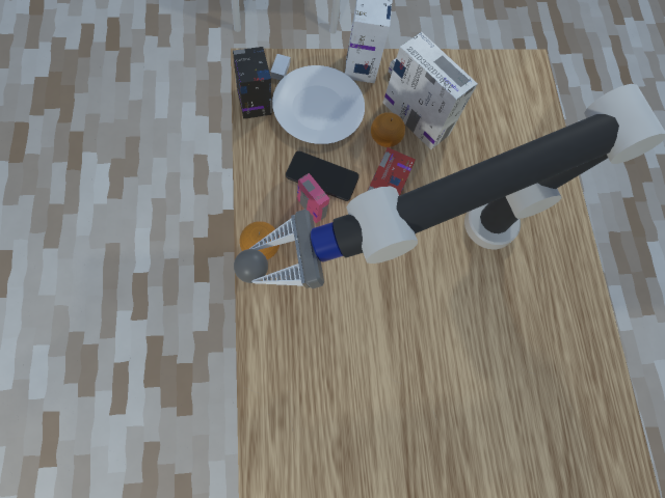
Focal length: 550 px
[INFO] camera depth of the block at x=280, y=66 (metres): 1.26
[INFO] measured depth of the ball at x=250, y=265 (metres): 0.89
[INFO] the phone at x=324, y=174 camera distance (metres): 1.19
